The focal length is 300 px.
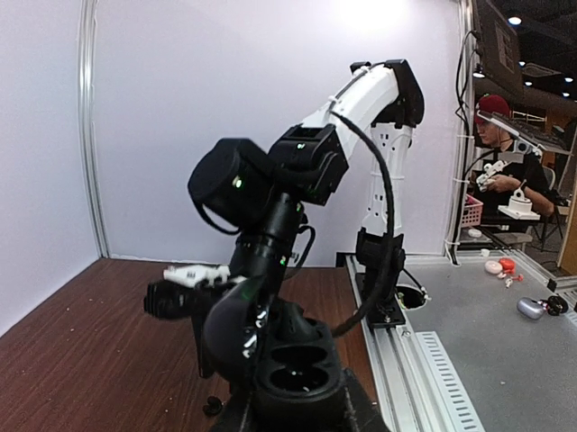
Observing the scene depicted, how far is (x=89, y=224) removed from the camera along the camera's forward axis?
0.761 m

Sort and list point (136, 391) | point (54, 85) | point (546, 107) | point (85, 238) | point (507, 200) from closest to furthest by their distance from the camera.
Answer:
point (136, 391)
point (54, 85)
point (85, 238)
point (507, 200)
point (546, 107)

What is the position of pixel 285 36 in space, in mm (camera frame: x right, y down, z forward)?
(-26, -451, 628)

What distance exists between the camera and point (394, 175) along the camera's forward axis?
476mm

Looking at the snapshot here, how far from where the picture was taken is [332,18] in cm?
60.8

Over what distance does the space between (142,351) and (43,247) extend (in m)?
0.420

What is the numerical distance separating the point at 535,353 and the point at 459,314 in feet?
0.566

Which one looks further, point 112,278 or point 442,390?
point 112,278

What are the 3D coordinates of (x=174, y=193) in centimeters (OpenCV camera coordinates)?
(-32.3, -8.6, 75.7)

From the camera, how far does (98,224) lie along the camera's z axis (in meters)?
0.784

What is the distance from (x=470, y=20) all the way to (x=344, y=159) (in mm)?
630

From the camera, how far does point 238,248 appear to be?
0.957ft

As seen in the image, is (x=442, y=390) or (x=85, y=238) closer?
(x=442, y=390)

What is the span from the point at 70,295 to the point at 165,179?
385 millimetres

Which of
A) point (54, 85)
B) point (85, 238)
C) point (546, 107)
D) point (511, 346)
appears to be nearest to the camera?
point (511, 346)

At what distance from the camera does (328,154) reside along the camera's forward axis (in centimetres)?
30.7

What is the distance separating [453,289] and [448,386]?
30.0 cm

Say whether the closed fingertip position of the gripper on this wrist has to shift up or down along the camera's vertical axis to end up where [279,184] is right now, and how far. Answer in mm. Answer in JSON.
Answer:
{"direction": "up", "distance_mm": 92}

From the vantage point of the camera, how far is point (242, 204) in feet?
0.829

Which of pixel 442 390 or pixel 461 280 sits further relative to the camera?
pixel 461 280

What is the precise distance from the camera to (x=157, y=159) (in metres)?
0.732

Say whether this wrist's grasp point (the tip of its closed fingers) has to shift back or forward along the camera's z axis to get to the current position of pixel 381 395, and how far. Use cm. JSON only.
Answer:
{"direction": "forward", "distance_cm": 26.1}

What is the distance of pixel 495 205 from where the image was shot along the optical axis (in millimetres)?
1159

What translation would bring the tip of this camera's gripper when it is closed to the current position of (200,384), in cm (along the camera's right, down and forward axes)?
(-13.6, 17.2, 28.0)

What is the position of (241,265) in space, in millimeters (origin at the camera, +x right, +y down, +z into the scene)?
(-52, 38, 279)

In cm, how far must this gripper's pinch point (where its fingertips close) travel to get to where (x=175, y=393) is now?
35.6

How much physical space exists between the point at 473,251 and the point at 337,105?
0.690 metres
